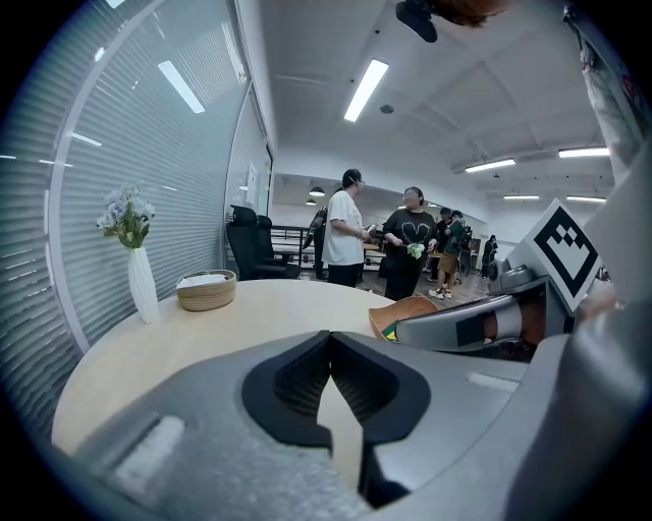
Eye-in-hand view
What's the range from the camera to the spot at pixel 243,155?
~1.25 m

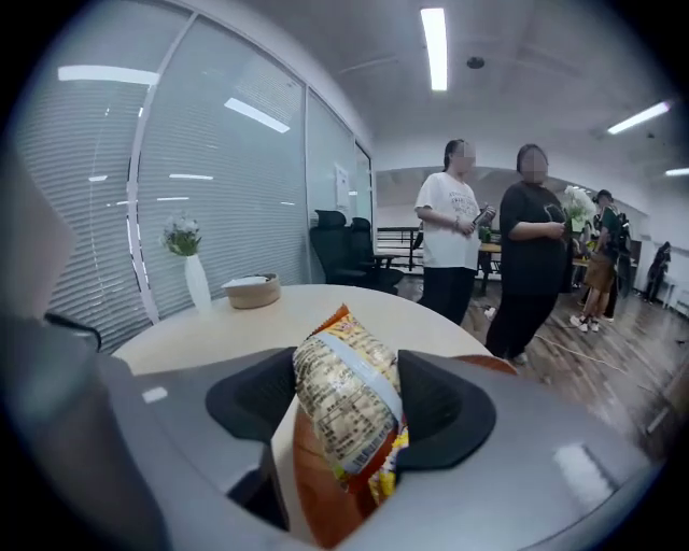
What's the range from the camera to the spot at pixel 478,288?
~2.26 m

